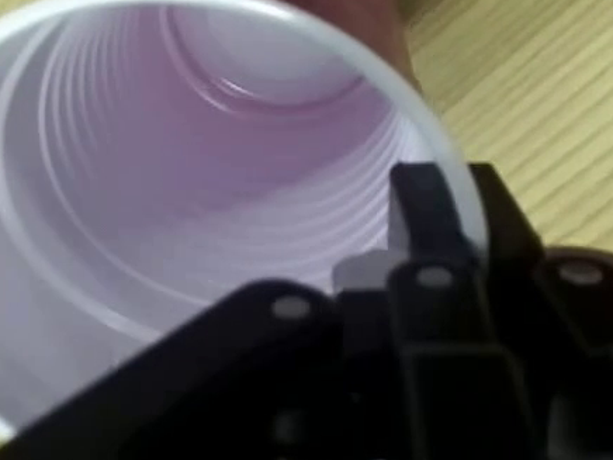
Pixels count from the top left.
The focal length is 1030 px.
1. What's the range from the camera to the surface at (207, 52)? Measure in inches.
Around 10.2 in.
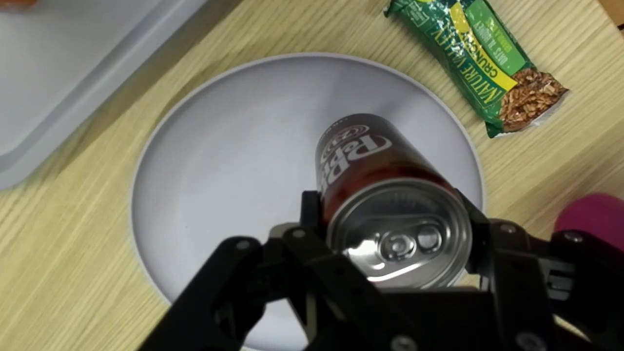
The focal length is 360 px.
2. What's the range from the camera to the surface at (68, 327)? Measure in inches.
Around 12.5 in.
